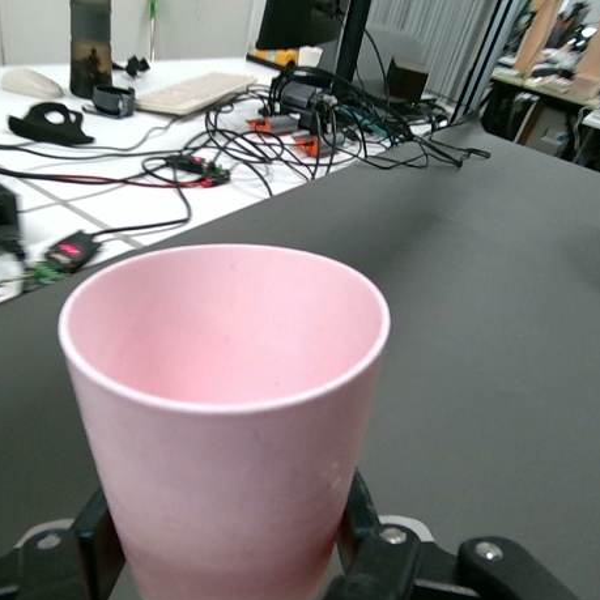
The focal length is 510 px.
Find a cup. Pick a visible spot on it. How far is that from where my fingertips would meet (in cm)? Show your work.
Where the fingertips would meet: at (236, 510), depth: about 16.4 cm
Cup: at (225, 360), depth: about 15.4 cm
Forward = object depth - fingertip depth = 15.4 - 16.4 = -1.0 cm
Right of the fingertips: about -0.3 cm
Down from the fingertips: about -5.0 cm
Distance = sqrt(forward^2 + right^2 + down^2) = sqrt((-1.0)^2 + (-0.3)^2 + (-5.0)^2) = 5.1 cm
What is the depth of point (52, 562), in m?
0.105
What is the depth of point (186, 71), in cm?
130.8
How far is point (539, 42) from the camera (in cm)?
247.7
